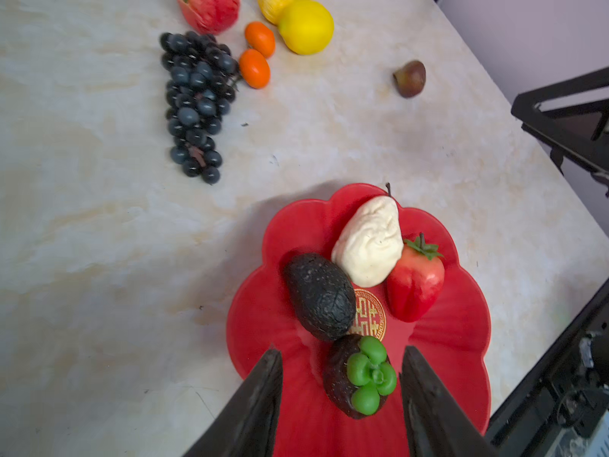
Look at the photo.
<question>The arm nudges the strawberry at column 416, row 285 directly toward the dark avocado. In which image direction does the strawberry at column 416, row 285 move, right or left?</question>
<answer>Left.</answer>
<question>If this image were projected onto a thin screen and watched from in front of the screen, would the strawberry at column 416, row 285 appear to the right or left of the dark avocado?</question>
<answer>Right.</answer>
